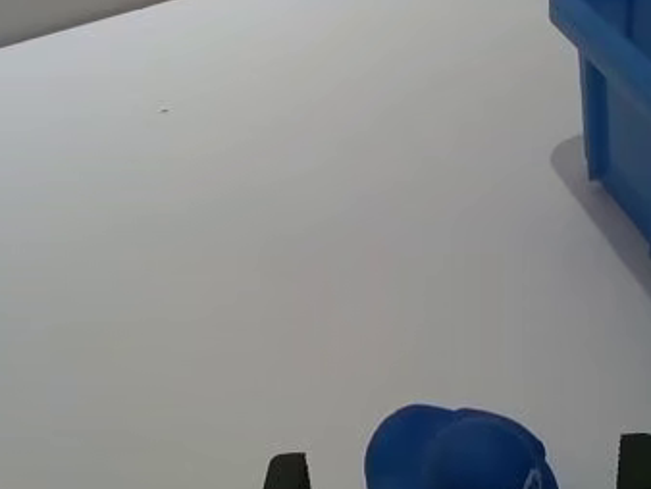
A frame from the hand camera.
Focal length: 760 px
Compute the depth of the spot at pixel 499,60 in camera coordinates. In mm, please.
339 millimeters
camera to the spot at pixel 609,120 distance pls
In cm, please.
24.1 centimeters
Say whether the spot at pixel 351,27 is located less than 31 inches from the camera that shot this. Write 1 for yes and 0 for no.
1
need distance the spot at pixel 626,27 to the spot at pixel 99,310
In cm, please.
20.2 centimeters
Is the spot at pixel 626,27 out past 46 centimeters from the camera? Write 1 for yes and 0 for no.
0
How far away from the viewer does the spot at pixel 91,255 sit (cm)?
29.6 centimeters
